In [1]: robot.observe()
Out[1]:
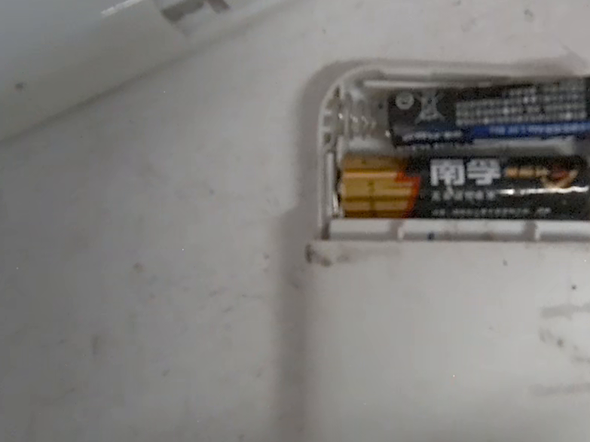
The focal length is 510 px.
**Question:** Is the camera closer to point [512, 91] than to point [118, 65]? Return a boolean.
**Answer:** True

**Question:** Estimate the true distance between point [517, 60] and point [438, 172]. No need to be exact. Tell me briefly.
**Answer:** Close to 1 inch.

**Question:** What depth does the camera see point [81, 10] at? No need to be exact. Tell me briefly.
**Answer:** 4 inches from the camera.

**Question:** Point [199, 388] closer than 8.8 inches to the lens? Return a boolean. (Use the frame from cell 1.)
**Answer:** True

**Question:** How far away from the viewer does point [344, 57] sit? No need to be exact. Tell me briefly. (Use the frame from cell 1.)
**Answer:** The depth is 4 inches.

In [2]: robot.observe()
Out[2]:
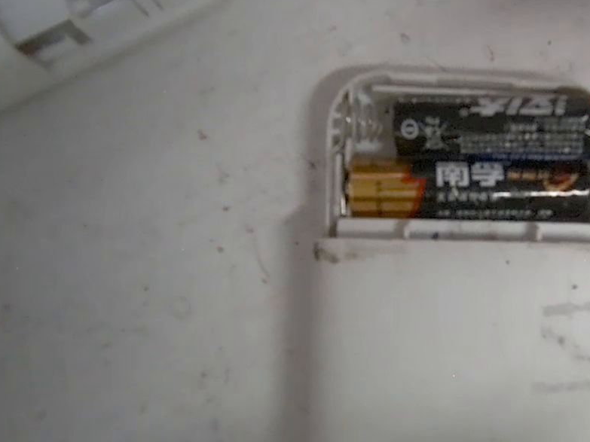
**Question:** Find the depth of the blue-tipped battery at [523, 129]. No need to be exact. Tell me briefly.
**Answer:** Somewhere near 3 inches.

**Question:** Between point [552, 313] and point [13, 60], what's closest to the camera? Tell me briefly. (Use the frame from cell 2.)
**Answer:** Point [552, 313], it seems.

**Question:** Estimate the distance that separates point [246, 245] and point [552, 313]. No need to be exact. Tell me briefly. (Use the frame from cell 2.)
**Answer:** 2 inches

